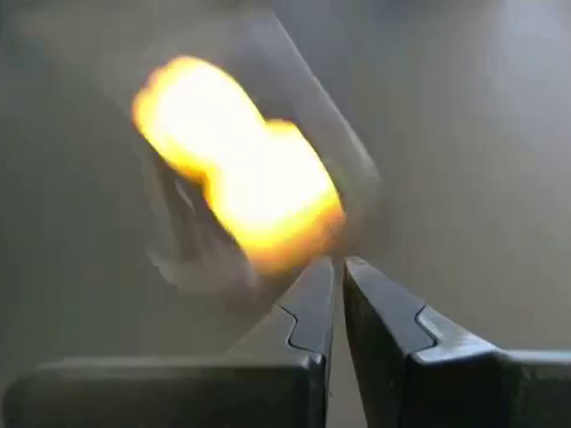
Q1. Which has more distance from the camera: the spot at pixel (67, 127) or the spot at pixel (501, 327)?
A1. spot at pixel (67, 127)

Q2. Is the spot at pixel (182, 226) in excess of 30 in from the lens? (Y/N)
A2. N

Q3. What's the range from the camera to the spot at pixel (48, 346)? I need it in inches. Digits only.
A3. 11.7

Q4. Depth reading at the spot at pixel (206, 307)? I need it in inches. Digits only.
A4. 11.1

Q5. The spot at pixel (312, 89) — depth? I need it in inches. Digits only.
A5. 14.2

